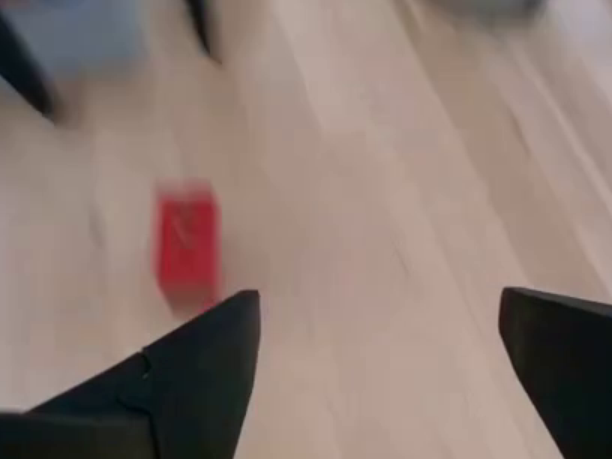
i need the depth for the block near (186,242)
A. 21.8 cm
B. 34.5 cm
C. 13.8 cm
A

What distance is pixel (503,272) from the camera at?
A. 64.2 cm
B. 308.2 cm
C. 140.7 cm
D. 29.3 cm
D

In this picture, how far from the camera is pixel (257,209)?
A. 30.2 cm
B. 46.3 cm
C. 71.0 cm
A

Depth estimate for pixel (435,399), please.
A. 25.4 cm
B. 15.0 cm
A

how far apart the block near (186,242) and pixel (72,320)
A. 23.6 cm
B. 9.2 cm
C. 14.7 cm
B

